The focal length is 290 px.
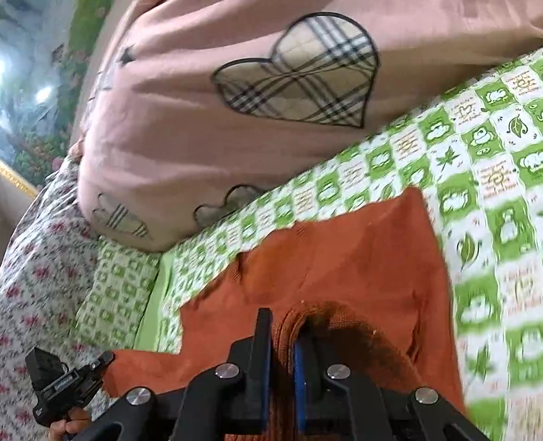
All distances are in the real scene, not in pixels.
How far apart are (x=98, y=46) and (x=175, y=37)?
42.7cm

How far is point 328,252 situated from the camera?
0.989ft

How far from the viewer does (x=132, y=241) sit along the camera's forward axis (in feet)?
2.53

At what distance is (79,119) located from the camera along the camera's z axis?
0.74m

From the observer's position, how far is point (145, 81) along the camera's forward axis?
34.5 centimetres

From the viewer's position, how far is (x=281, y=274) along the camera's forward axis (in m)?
0.35

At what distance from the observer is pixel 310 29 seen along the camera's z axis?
26.0 cm

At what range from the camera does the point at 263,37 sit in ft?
0.93

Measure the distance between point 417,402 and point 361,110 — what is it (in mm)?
329

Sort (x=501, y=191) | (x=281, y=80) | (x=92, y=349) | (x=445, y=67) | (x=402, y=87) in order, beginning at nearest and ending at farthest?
(x=501, y=191), (x=445, y=67), (x=402, y=87), (x=281, y=80), (x=92, y=349)

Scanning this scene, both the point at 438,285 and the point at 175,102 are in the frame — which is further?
the point at 175,102

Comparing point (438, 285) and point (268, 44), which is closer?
point (438, 285)

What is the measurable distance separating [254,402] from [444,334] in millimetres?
161

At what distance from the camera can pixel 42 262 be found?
61.2 centimetres

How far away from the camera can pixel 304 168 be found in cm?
41.4

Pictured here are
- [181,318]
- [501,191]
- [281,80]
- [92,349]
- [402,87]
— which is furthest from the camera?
[92,349]

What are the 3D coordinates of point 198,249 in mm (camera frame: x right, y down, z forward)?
(-152, 58, 579)

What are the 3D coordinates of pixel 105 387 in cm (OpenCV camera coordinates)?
(-24.9, 24.0, 31.8)

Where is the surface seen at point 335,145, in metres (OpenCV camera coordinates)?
(0.084, -0.101, 0.370)

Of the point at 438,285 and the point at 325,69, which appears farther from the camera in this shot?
the point at 325,69

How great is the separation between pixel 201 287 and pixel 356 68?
0.44 m

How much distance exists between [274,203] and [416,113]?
239 millimetres

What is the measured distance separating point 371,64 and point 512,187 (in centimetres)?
18.7
